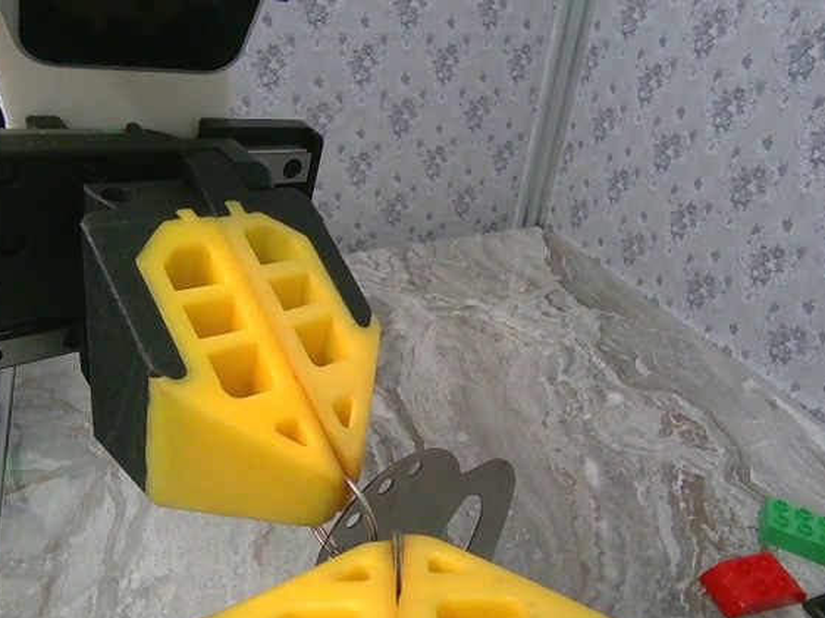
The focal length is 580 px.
Q: Is a leftward sweep from the image centre the one that risks meeting the red block near (x=746, y=586)?
A: No.
Q: To blur out the red block near (x=746, y=586) for privacy, which half of the image can stay sharp, left or right?
A: Left.
